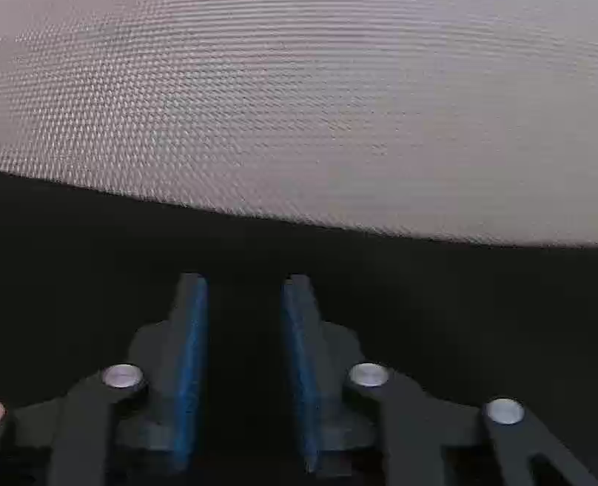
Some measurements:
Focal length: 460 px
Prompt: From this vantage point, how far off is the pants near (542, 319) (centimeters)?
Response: 13.8

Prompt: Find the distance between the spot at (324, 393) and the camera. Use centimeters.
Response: 8.3

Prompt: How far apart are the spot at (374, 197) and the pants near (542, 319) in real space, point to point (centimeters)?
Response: 7.4

